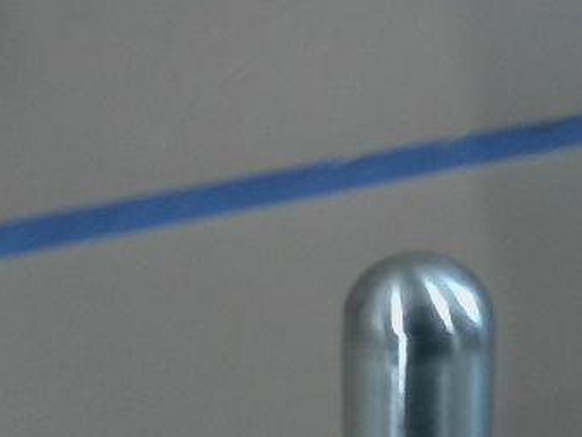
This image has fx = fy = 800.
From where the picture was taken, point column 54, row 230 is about 23.5 centimetres away.
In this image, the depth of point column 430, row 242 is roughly 24.2 centimetres.
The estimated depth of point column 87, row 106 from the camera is 23.3 centimetres.
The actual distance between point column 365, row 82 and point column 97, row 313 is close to 10.3 centimetres.
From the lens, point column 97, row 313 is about 23.8 centimetres away.
